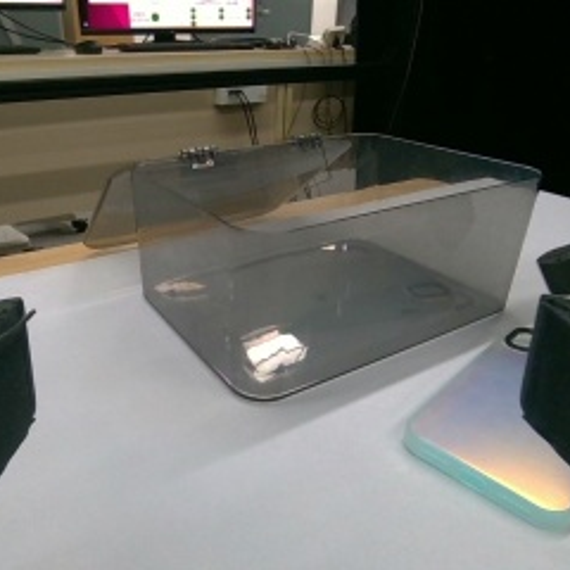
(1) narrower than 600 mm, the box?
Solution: Yes
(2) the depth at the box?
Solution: Somewhere near 259 mm.
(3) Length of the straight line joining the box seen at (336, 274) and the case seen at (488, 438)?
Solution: That's roughly 105 mm.
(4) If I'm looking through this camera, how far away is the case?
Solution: It's 242 mm away.
